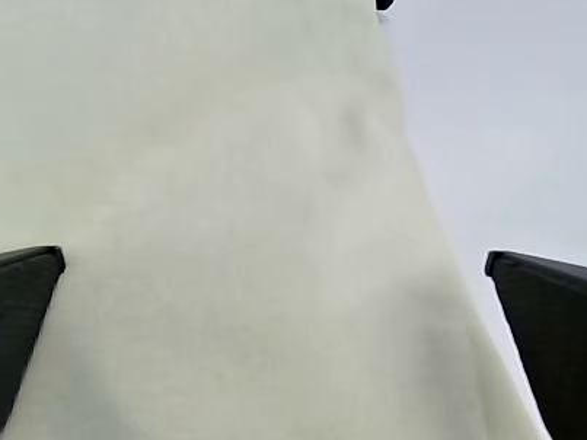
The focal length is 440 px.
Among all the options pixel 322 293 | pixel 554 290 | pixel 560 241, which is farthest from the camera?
pixel 560 241

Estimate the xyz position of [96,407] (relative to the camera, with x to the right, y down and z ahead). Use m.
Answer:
(-0.038, 0.036, 0.083)

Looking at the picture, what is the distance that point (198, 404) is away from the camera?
0.281 ft

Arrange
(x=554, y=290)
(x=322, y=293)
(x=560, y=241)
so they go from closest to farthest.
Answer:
1. (x=554, y=290)
2. (x=322, y=293)
3. (x=560, y=241)

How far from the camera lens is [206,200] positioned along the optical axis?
0.376 feet

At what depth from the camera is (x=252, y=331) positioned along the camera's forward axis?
9.6 centimetres

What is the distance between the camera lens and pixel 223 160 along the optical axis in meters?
0.12

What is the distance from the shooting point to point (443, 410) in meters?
0.09

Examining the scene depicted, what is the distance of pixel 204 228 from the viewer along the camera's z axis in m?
0.11

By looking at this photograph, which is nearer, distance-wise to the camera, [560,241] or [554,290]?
[554,290]

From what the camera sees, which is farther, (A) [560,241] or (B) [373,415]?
(A) [560,241]

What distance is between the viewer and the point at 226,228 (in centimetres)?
11.0

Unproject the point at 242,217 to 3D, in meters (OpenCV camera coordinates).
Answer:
(-0.013, -0.001, 0.113)

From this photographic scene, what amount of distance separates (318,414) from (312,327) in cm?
1.8

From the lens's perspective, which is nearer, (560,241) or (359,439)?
(359,439)

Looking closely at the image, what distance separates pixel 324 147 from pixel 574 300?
0.08 m

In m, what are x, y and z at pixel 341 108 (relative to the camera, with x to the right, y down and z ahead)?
(0.017, -0.039, 0.156)

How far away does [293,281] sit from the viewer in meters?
0.10

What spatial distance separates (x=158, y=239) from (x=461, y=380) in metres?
0.08

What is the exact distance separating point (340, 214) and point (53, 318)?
2.87 inches

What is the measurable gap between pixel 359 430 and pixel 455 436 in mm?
20

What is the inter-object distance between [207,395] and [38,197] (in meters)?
0.06

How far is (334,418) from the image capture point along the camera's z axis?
8.9cm
